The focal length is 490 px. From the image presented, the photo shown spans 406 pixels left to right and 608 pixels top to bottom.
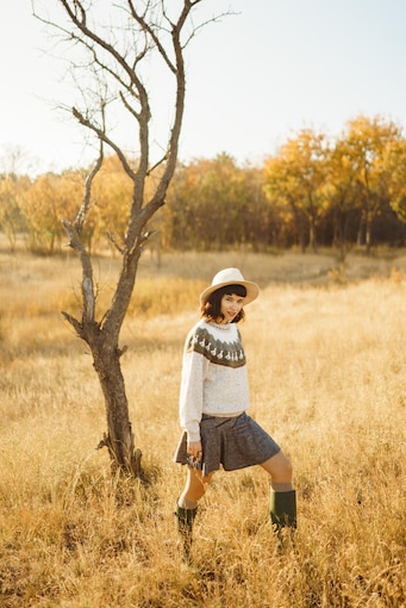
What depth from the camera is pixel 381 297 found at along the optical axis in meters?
13.9

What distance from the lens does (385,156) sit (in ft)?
99.0

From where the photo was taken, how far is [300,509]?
3.65 m

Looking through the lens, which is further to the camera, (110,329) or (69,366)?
(69,366)

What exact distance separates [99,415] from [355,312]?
7.77 meters

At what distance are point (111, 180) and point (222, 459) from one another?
96.3ft

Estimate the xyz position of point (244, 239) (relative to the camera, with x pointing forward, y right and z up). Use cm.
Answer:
(4737, 403, 633)

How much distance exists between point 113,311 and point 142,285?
16329mm

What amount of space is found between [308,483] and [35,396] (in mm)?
5225

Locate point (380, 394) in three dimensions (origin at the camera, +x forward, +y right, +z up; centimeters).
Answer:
(574, 204, -103)

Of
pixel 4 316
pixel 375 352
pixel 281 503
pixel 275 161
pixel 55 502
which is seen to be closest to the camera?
pixel 281 503

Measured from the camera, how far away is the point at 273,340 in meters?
10.3

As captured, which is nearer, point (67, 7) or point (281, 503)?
point (281, 503)

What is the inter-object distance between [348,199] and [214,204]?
41.0 feet

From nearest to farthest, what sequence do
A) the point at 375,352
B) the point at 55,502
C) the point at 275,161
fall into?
the point at 55,502 < the point at 375,352 < the point at 275,161

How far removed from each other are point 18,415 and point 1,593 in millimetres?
4088

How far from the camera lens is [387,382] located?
247 inches

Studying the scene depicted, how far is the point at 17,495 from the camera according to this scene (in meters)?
4.15

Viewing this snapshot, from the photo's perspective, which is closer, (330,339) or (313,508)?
(313,508)

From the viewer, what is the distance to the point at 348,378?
271 inches

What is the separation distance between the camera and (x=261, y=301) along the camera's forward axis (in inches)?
703

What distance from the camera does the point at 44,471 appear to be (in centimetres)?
443

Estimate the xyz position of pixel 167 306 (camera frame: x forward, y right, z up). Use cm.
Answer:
(1820, -134, -10)
